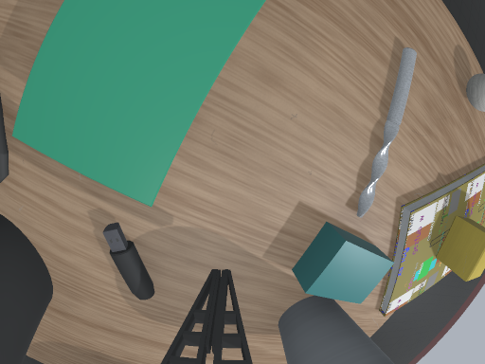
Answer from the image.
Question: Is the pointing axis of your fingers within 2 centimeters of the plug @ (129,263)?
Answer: No

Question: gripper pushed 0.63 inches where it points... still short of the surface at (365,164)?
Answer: Yes

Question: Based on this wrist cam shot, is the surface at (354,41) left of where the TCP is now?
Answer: No

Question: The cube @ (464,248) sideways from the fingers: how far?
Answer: Right by 19.4 centimeters

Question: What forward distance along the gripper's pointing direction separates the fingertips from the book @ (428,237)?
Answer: 4.7 centimeters

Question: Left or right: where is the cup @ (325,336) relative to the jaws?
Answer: Right

